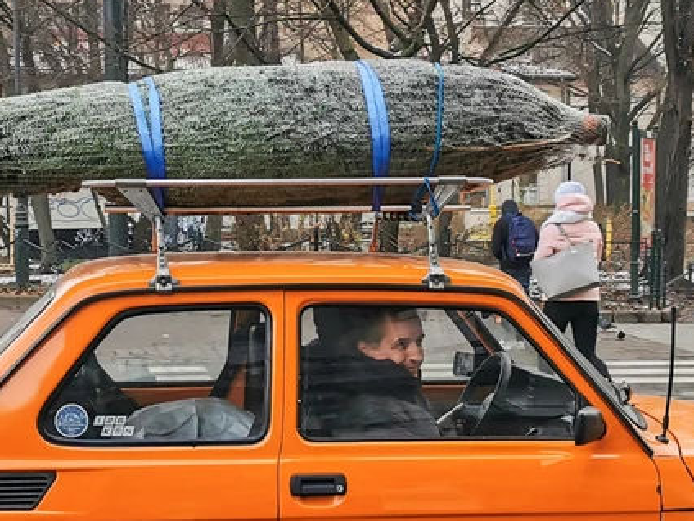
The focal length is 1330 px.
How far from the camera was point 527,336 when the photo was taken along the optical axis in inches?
177

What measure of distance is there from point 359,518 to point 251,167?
1227 mm

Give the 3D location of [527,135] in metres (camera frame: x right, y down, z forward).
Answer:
(0.65, -0.45, 4.78)

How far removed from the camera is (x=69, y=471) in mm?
4167

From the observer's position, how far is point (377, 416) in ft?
14.5

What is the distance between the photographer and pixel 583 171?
240ft

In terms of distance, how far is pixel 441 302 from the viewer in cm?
452

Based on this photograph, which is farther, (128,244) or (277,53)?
(277,53)

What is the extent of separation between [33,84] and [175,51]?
9.87 ft

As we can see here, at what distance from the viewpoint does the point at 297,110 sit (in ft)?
14.9

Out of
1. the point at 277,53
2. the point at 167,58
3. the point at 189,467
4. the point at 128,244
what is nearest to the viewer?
the point at 189,467

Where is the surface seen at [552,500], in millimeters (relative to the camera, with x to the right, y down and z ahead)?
(673, 785, 4292)

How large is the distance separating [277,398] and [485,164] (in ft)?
3.88

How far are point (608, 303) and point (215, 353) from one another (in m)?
18.5

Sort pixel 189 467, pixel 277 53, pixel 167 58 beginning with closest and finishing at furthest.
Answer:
pixel 189 467 < pixel 277 53 < pixel 167 58

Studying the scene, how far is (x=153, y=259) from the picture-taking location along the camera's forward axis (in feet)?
15.6

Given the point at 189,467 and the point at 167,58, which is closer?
the point at 189,467

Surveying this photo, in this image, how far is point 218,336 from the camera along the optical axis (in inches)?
177

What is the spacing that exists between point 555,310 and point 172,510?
730 centimetres

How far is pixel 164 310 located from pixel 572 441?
55.8 inches

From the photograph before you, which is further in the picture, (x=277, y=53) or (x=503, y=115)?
(x=277, y=53)

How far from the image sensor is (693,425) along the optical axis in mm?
4926

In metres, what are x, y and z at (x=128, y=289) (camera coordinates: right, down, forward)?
(-0.71, 0.10, 4.37)
